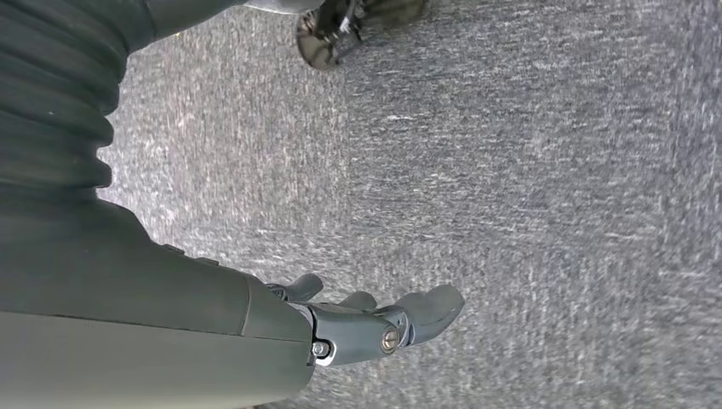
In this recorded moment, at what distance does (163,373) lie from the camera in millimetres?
68

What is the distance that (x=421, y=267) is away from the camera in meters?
0.246

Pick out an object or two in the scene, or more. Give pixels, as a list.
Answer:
- carpet [528,188]

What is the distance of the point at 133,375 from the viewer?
66 mm
